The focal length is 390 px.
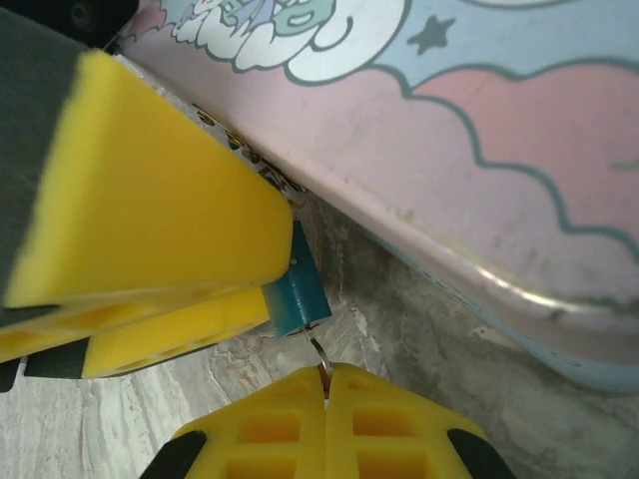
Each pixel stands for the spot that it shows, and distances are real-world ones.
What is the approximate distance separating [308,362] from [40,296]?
9.5cm

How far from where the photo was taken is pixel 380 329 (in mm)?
117

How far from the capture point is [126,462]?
0.152 meters

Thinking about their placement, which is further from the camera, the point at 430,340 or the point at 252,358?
the point at 252,358

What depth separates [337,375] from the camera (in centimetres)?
8.4

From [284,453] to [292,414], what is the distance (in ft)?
0.041

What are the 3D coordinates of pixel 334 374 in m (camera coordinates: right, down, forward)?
(0.003, 0.029, 0.085)

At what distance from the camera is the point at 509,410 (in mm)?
90

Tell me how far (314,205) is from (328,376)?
0.262ft

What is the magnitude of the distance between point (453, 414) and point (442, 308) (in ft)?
0.144

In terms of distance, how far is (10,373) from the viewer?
106mm

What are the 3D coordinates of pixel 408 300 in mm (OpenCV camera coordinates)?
(26, 18, 115)

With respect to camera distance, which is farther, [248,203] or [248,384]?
[248,384]

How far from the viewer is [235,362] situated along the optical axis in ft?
0.467

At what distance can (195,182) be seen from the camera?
5.7cm

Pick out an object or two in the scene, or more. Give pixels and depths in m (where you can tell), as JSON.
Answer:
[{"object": "thin key", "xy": [319, 354]}, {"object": "blue padlock", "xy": [299, 292], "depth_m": 0.092}]

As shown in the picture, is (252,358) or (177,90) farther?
(252,358)

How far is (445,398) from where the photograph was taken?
0.325ft
